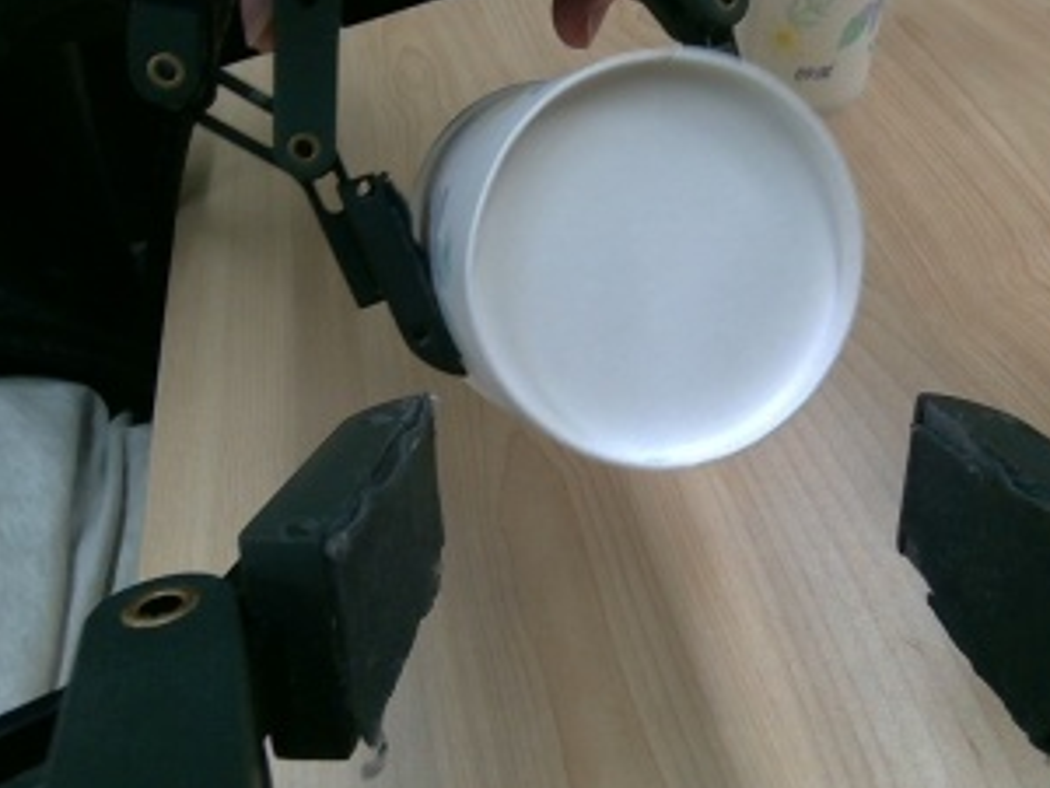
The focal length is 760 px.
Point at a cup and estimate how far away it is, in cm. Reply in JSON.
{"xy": [642, 201], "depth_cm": 11.1}
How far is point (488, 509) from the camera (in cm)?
23.2
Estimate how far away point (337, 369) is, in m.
0.277
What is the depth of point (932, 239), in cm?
26.8
